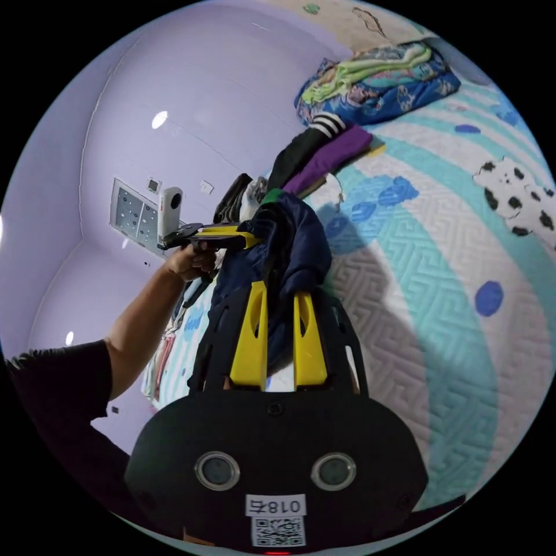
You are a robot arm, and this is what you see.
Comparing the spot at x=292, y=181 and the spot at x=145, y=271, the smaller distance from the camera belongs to the spot at x=292, y=181.
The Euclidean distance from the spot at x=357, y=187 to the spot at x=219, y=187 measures 54.3 inches.
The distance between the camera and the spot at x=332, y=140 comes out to 11.4 inches.
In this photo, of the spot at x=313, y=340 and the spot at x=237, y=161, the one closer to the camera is the spot at x=313, y=340.
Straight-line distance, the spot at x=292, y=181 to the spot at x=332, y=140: 5.8 inches.
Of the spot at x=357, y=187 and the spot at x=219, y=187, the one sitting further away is the spot at x=219, y=187.
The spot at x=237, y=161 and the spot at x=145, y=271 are 89.8 inches apart.
